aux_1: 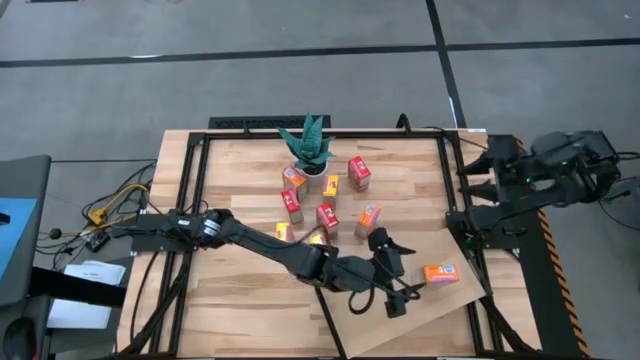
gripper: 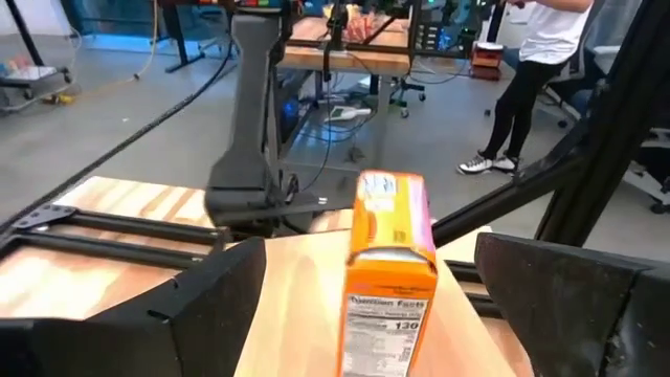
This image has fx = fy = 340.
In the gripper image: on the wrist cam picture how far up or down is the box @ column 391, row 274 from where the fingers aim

Shift 0.8 inches down to line up.

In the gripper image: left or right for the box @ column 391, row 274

Looks like right.

